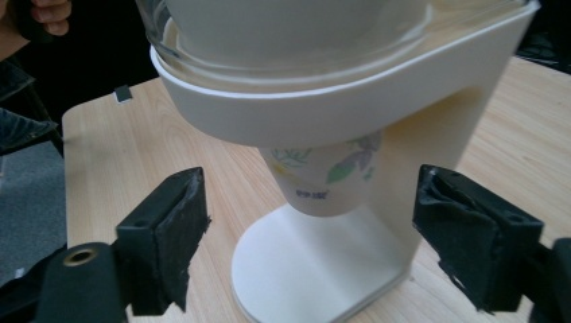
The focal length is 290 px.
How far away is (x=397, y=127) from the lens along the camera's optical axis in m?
0.142

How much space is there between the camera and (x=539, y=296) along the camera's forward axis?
0.061m

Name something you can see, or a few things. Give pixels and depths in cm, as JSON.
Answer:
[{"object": "paper cup", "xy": [327, 174], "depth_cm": 12.0}]

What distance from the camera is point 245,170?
0.312m

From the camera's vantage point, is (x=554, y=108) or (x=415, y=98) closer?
(x=415, y=98)

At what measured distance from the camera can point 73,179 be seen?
1.075 feet

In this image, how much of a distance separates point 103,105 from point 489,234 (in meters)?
0.497

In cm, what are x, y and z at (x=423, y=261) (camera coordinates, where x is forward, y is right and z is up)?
(22.5, 10.7, -7.8)

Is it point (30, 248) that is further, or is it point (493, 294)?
point (30, 248)

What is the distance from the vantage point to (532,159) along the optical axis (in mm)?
284

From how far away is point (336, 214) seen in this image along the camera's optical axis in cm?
14.7

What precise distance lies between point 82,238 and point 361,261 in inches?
9.87

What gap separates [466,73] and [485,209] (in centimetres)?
4.4

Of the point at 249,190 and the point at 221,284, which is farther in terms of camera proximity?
the point at 249,190

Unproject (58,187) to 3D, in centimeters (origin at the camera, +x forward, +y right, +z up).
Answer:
(123.2, -96.0, -11.3)

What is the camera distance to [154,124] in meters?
0.387

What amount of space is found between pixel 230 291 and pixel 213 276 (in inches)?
0.79

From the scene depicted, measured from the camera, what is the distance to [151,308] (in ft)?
0.220
